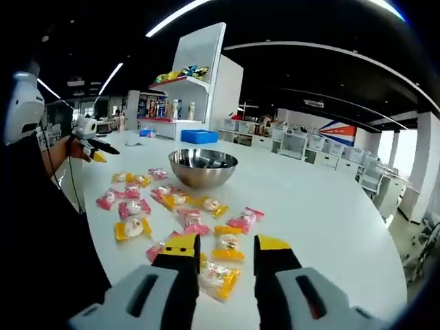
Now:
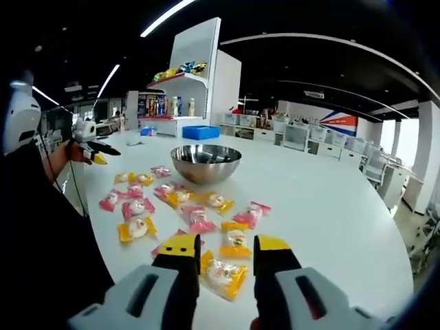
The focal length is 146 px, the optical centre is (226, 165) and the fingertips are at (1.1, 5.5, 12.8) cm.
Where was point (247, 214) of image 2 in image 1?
[240, 219]
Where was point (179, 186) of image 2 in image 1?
[175, 189]
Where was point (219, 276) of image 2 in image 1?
[212, 277]
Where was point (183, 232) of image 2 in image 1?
[177, 234]
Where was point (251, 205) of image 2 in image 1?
[246, 211]
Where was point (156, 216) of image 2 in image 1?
[152, 217]
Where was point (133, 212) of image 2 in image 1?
[130, 212]
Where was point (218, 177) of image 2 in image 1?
[214, 182]
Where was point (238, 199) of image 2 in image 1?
[232, 204]
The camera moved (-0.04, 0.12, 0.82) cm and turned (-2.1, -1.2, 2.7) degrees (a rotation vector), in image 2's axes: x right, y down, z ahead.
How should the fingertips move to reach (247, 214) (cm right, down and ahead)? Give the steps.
In image 1: (240, 219)
Lens distortion: small
Without the rotation = (240, 219) rotated by (2.1, 1.2, -2.7) degrees = (245, 212)
Parallax in x = 245 - 247 = -2 px, too small to triangulate
Depth ≈ 28.4 cm
Right of the camera ≈ 4.3 cm
Down from the camera ≈ 10.1 cm
Offset = (right, down, depth) - fingertips = (4.3, 10.1, 28.4) - (1.1, 5.5, 12.8) = (3.2, 4.6, 15.6) cm
If I closed now, would that point be between the fingertips? no
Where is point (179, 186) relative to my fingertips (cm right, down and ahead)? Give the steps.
In image 1: (175, 189)
Lens distortion: small
Without the rotation = (175, 189) rotated by (2.1, 1.2, -2.7) degrees = (180, 186)
Parallax in x = 180 - 179 = 1 px, too small to triangulate
Depth ≈ 35.6 cm
Right of the camera ≈ -12.1 cm
Down from the camera ≈ 5.4 cm
Offset = (right, down, depth) - fingertips = (-12.1, 5.4, 35.6) - (1.1, 5.5, 12.8) = (-13.2, -0.1, 22.8) cm
If I closed now, would that point be between the fingertips? no
